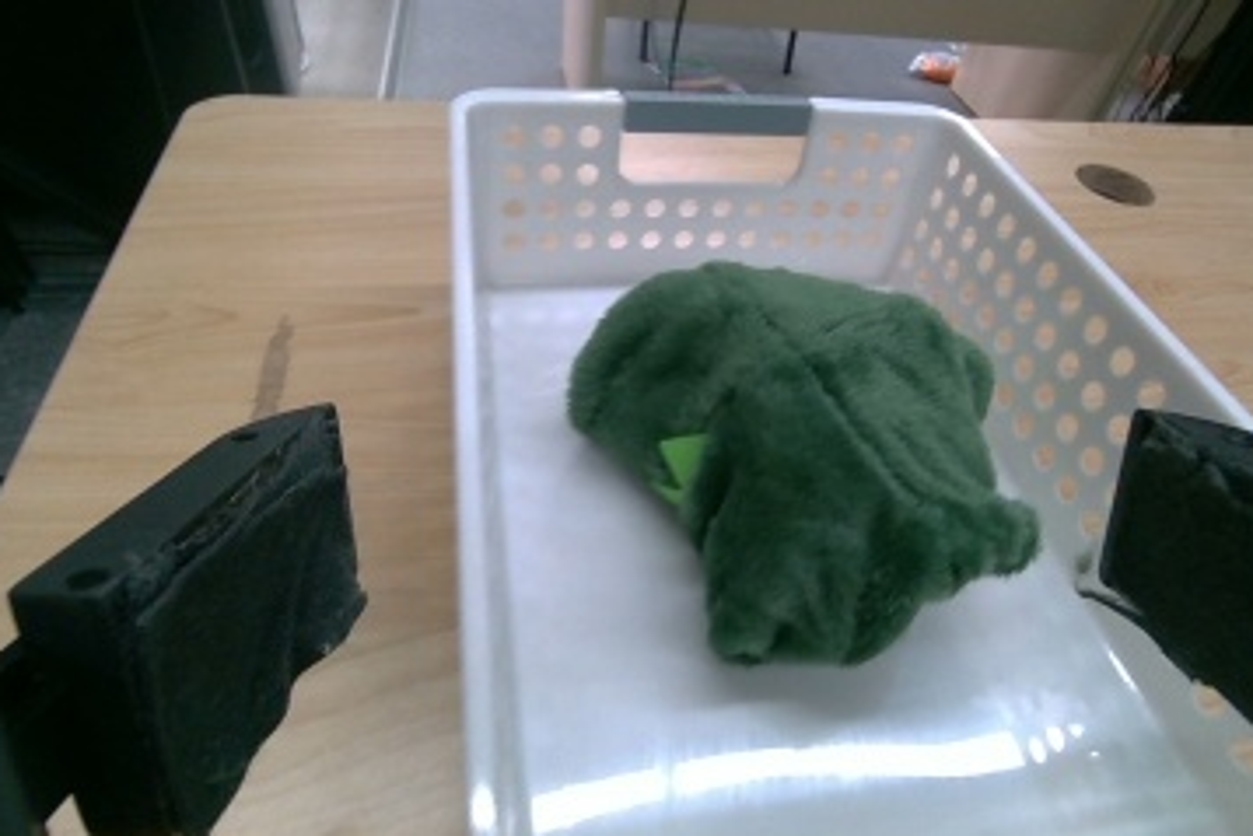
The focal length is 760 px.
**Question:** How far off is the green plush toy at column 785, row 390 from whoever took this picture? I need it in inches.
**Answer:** 8.2 in

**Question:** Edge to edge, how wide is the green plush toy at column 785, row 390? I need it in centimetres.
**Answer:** 10.5 cm

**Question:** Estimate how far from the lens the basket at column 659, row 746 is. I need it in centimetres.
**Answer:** 20.8 cm

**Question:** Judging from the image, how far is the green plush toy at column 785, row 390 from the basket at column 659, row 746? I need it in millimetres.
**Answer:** 104 mm

